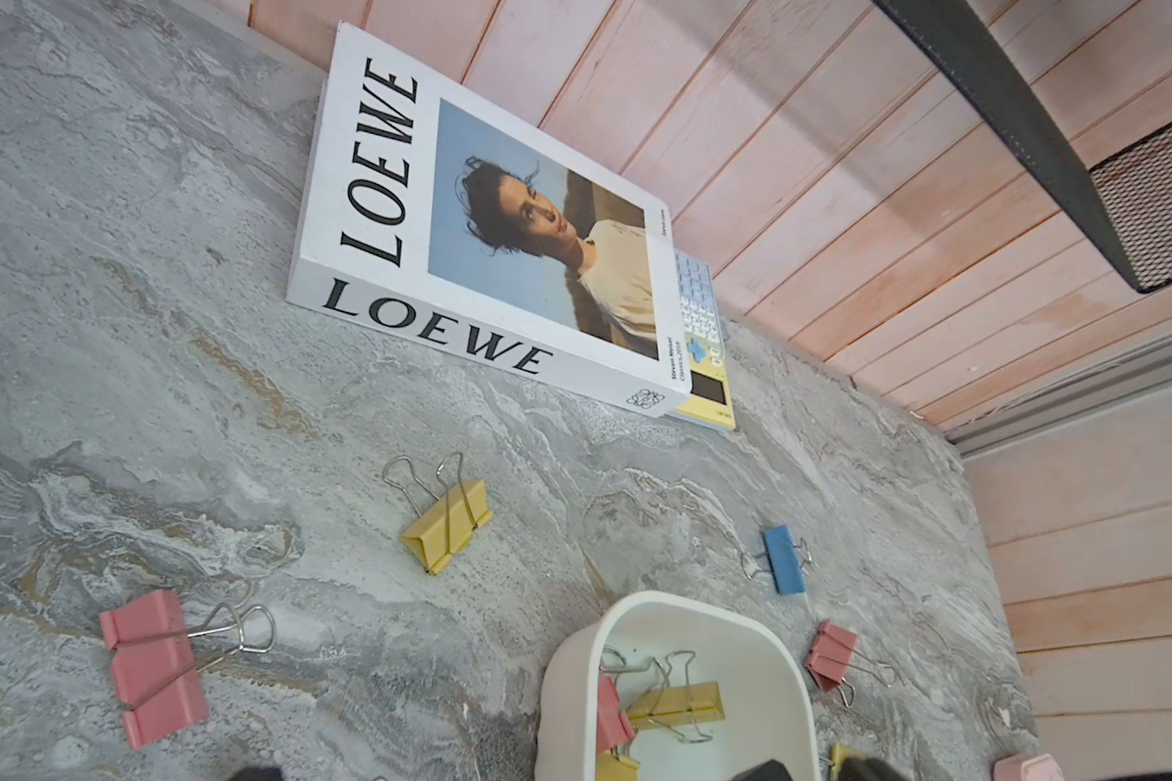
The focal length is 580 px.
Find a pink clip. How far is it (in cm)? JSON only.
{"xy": [837, 641], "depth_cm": 45.6}
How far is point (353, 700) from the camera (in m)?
0.268
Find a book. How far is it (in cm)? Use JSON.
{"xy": [480, 241], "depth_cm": 35.4}
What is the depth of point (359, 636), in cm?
28.0
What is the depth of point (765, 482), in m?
0.496
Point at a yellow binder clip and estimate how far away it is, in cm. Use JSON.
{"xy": [439, 533], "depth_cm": 30.4}
